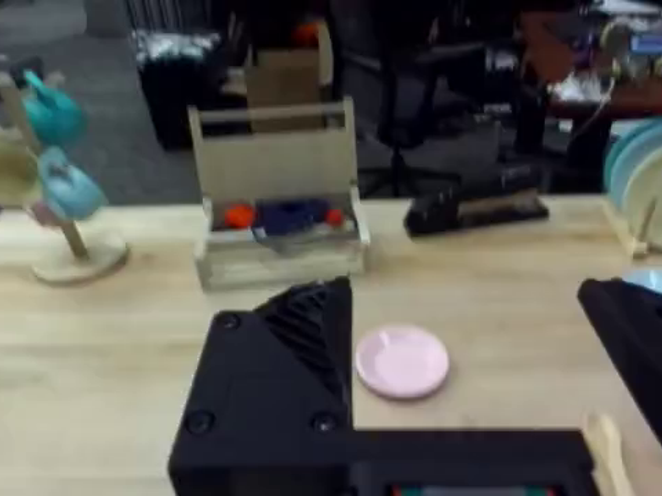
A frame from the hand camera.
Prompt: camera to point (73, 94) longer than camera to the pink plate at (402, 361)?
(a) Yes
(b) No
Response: (a) Yes

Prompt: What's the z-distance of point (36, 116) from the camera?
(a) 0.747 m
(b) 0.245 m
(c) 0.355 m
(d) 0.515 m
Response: (d) 0.515 m

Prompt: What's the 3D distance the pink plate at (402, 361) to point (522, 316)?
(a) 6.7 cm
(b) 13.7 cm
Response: (b) 13.7 cm

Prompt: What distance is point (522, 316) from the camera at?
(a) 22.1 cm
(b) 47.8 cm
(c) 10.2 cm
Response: (b) 47.8 cm

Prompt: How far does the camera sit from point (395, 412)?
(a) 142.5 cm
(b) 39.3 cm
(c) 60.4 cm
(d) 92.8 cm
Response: (b) 39.3 cm

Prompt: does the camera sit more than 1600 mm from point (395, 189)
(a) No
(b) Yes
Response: (b) Yes

